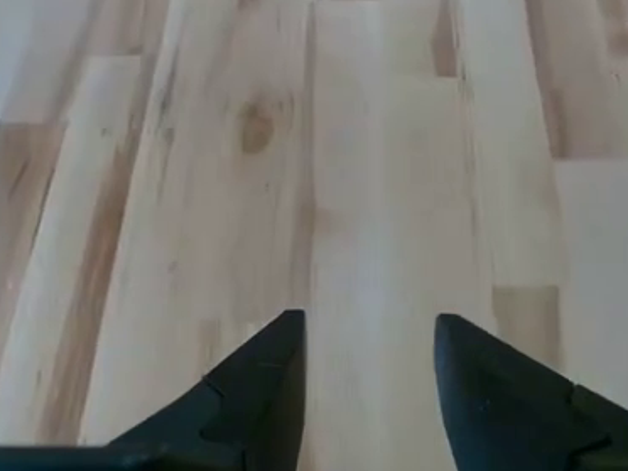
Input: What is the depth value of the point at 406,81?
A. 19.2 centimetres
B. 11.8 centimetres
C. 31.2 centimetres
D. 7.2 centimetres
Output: C
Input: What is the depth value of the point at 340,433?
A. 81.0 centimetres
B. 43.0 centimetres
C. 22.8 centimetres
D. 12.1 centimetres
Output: C
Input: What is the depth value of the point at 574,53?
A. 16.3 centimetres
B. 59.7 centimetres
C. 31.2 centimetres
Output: C
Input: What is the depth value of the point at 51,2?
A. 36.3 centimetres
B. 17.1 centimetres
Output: A
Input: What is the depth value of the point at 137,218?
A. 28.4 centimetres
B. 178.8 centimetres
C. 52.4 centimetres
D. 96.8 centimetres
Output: A
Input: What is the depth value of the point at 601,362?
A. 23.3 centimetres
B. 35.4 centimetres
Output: A
